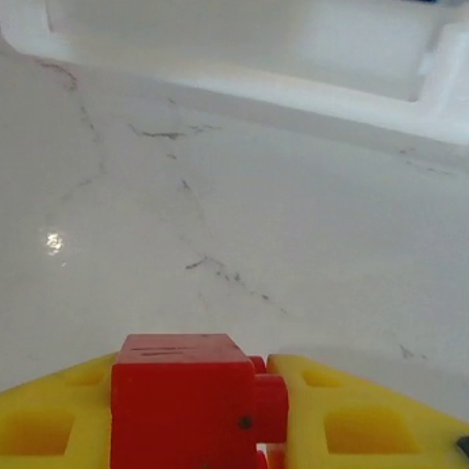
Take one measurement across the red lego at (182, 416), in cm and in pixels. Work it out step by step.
Physical size ≈ 2.4 cm
Edges: (111, 416), (287, 416)
Size in pixels = 287 − 111 = 176 px
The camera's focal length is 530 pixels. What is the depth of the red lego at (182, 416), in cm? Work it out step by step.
Depth = focal length × physical size ÷ size in pixels = 530 × 2.4 ÷ 176 = 7.2 cm
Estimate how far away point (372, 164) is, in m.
0.15
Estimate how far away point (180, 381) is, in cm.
7.1
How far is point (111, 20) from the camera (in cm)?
12.9
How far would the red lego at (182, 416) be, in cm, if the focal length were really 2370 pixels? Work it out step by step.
Depth = focal length × physical size ÷ size in pixels = 2370 × 2.4 ÷ 176 = 32.3 cm
